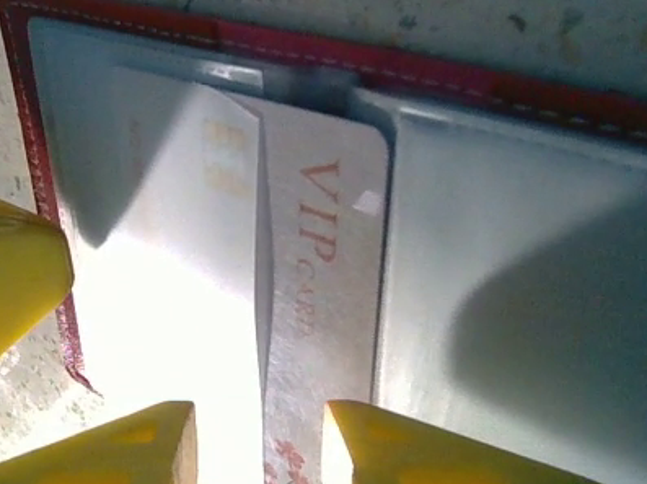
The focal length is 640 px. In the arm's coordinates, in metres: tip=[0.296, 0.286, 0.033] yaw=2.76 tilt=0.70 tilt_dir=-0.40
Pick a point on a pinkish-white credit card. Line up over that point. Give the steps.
Pinkish-white credit card: pixel (325, 289)
Where the gripper would land: (329, 366)
Offset right in the picture ≈ -0.002 m
Offset up in the picture ≈ 0.015 m
Picture right, in the arm's axes = (cos(yaw), sin(yaw)) = (cos(2.76), sin(2.76)) = (-0.928, 0.372)
Picture up, in the arm's axes = (-sin(yaw), cos(yaw)) = (-0.372, -0.928)
Move = offset right * picture right + offset up * picture up = -0.002 * (-0.928, 0.372) + 0.015 * (-0.372, -0.928) = (-0.004, -0.015) m
Goal = tip + move = (0.296, 0.286) + (-0.004, -0.015) = (0.292, 0.271) m
Length of the move = sqrt((-0.004)^2 + (-0.015)^2) = 0.016 m
Lined up already (within 0.02 m)? 0.016 < 0.02, so yes
